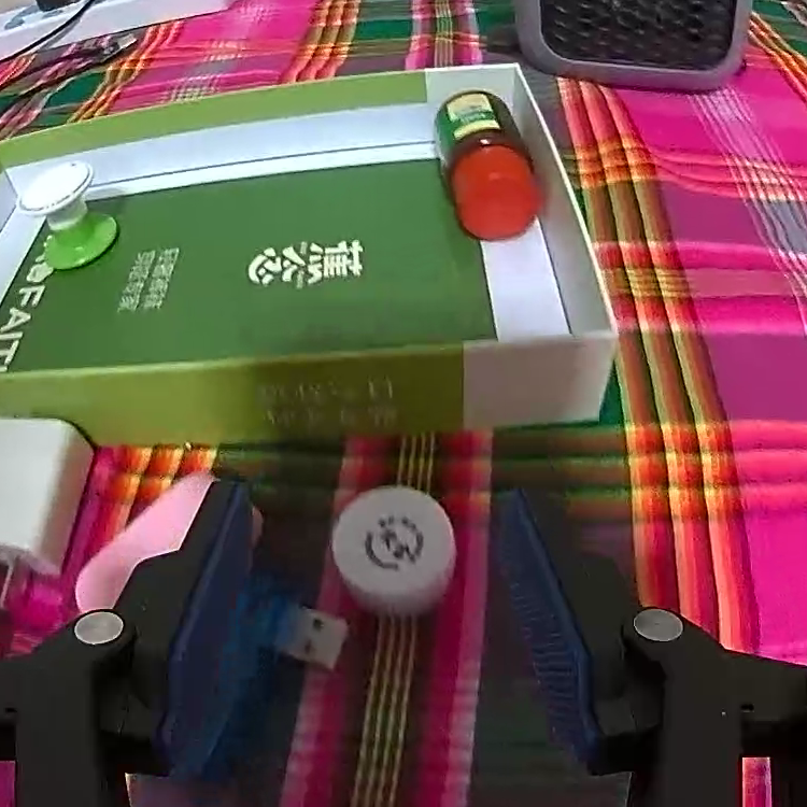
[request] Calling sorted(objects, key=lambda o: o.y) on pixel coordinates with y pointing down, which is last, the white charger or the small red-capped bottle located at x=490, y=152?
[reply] the white charger
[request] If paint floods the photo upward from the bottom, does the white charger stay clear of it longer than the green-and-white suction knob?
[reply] no
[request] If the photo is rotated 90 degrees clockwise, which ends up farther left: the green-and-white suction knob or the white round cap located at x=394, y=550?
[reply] the white round cap
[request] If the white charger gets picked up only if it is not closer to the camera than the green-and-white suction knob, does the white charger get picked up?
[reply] no
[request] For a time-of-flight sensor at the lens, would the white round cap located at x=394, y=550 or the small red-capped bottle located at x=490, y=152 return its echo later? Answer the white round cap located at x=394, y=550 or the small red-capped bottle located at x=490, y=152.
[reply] the small red-capped bottle
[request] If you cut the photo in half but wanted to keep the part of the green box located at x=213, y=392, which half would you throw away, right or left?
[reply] right
